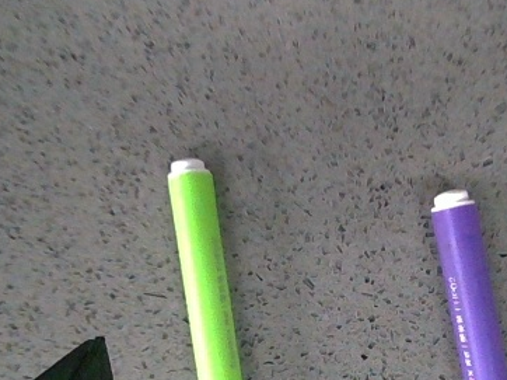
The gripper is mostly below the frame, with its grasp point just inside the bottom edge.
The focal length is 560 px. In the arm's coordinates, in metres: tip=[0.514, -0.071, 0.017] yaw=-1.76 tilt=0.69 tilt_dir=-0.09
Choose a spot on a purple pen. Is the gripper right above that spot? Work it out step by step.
Purple pen: at (455, 216)
Going straight down, the gripper lands at: (321, 350)
Gap right in the picture ≈ 0.044 m
Gap up in the picture ≈ 0.045 m
Picture right, in the arm's axes = (cos(yaw), sin(yaw)) = (cos(-1.76), sin(-1.76)) = (-0.188, -0.982)
Picture up, in the arm's axes = (-sin(yaw), cos(yaw)) = (0.982, -0.188)
Move = gap right * picture right + gap up * picture up = 0.044 * (-0.188, -0.982) + 0.045 * (0.982, -0.188) = (0.036, -0.052) m
New position = tip + move = (0.514, -0.071) + (0.036, -0.052) = (0.550, -0.123) m
Length of the move = sqrt(0.036^2 + (-0.052)^2) = 0.063 m
Lined up (within 0.02 m)? 0.063 >= 0.02, so no
